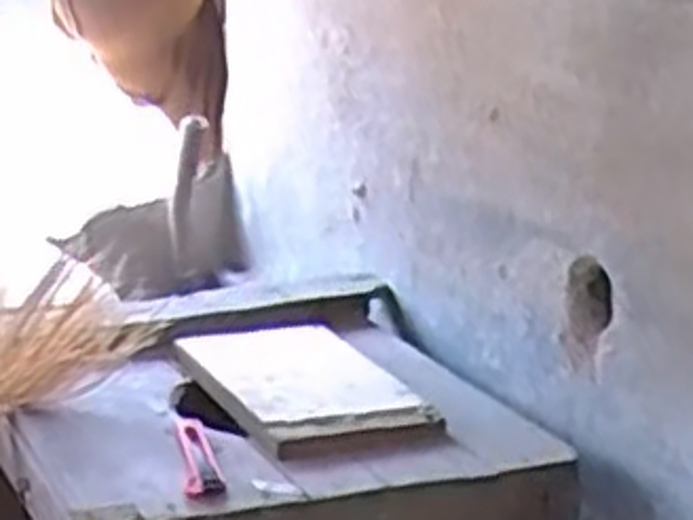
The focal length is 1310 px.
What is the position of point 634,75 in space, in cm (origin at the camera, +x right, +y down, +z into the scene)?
(22.6, -14.4, 105.4)

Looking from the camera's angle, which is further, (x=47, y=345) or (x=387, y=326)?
(x=387, y=326)

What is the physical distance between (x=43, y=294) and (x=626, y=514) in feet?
1.809

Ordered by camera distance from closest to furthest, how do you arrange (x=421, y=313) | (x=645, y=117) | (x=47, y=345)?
(x=645, y=117), (x=47, y=345), (x=421, y=313)

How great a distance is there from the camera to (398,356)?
1.381m

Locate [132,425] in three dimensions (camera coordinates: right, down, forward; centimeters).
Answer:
(-18.8, 14.5, 113.8)

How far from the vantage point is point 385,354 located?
4.524 feet

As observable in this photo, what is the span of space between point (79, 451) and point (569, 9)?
559mm

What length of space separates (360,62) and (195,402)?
46.0 cm

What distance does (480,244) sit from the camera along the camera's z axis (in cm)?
128.1

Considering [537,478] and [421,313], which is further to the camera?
[421,313]

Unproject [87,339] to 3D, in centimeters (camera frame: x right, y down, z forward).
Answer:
(-23.7, 7.3, 119.1)

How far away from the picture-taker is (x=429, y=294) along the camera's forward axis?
1.386 m

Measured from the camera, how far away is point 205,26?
1.962m

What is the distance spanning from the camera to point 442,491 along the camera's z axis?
1061 mm

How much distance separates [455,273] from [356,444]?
0.296m

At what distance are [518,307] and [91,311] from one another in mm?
396

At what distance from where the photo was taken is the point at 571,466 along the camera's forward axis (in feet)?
3.591

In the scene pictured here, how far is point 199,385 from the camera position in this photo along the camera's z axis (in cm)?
122.4

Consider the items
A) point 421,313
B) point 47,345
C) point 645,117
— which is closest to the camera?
point 645,117

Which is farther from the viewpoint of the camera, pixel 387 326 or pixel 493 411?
pixel 387 326

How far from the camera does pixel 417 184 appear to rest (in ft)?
4.512

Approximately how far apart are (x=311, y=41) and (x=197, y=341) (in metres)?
0.420
